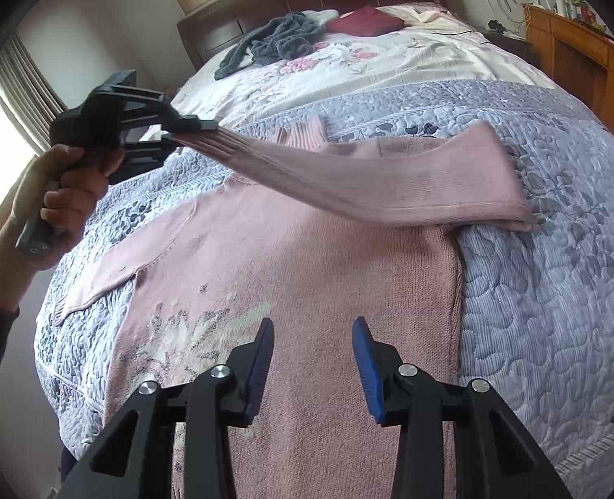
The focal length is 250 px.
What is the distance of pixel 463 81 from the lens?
357 mm

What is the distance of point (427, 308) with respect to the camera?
0.173 metres

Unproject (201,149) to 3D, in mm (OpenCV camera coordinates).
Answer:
(-110, -105, 229)

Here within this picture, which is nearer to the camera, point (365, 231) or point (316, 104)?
point (365, 231)

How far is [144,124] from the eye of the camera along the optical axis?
0.601 feet

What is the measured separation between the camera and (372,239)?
23.4 cm

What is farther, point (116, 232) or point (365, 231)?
point (116, 232)

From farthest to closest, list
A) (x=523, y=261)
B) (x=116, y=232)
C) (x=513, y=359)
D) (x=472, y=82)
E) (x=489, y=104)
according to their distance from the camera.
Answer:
1. (x=116, y=232)
2. (x=472, y=82)
3. (x=489, y=104)
4. (x=523, y=261)
5. (x=513, y=359)

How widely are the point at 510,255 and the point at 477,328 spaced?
0.076m

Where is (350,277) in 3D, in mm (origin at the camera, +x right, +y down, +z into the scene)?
(39, 25, 222)

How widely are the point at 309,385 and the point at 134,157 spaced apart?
0.954 ft

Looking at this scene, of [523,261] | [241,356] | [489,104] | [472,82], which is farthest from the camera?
[472,82]

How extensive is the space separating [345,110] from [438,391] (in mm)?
478

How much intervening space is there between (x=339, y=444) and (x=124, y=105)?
1.120ft

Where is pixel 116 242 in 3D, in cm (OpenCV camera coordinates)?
(-45.7, -2.1, 47.3)

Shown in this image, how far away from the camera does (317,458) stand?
5.63 inches

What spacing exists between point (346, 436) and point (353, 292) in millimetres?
121

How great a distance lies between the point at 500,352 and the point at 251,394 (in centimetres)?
17.9

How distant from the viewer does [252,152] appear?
0.775 ft

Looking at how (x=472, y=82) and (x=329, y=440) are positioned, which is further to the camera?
(x=472, y=82)

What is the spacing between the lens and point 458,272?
17.8 centimetres

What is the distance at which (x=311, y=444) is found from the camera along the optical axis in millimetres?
151

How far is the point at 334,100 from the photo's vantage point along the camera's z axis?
47.0 cm
